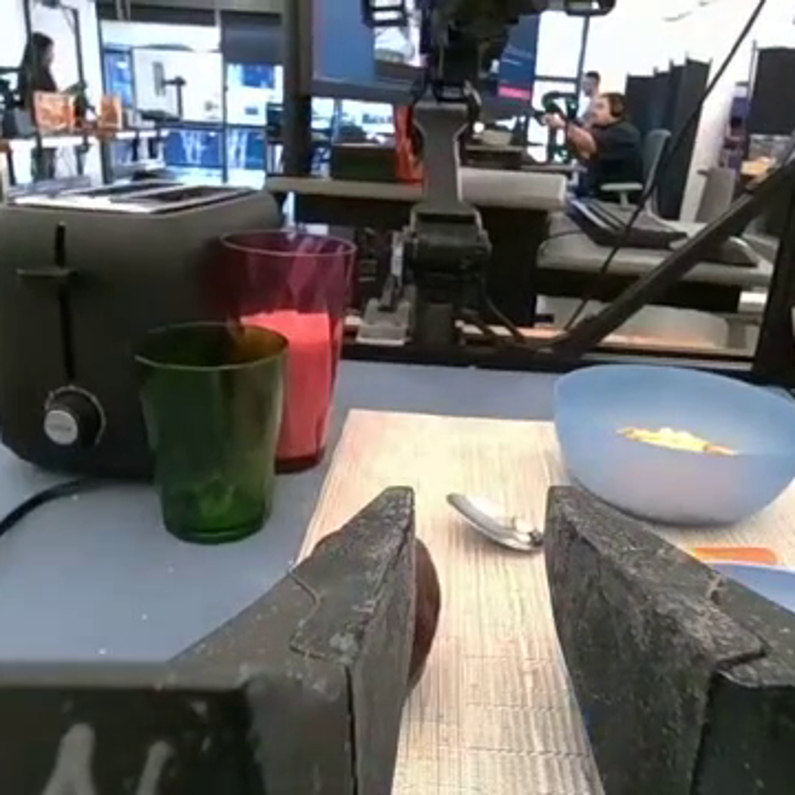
[request] how far is the placemat near (493, 732) in front of gripper along the direction its pointing
(Unit: cm)
[reply] About 13.6 centimeters along the axis.
[request] Can you tell me the distance from the gripper's fingers to the green cup near (228, 493) (cm)?
[reply] It's 32.0 centimeters.
[request] Up or down relative to the camera picture to get the arm pointing at the placemat near (493, 732)?
[reply] Down.
[request] Does the placemat near (493, 732) lie on the left-hand or right-hand side of the gripper?
[reply] Right, I think.
